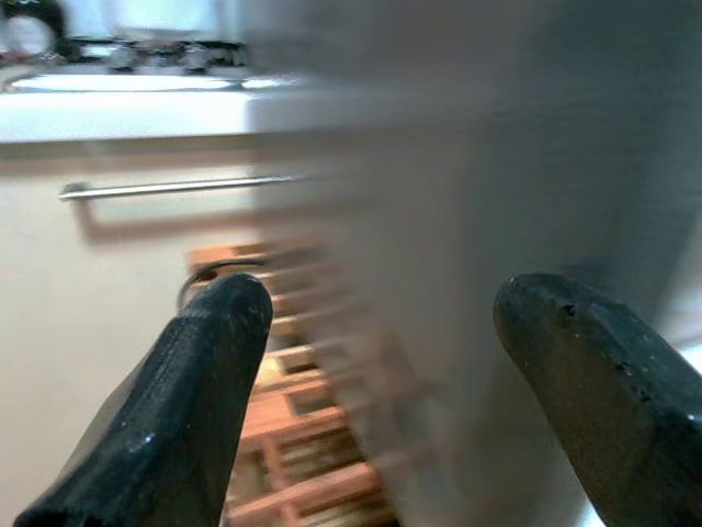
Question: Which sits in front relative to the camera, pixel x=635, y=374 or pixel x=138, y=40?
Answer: Pixel x=635, y=374

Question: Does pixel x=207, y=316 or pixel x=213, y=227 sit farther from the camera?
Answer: Pixel x=213, y=227

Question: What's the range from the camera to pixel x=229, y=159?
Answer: About 493 mm

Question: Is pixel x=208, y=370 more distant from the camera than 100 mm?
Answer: No

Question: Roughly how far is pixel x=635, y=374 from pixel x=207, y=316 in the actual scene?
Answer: About 67 mm

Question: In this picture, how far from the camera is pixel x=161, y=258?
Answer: About 513 mm

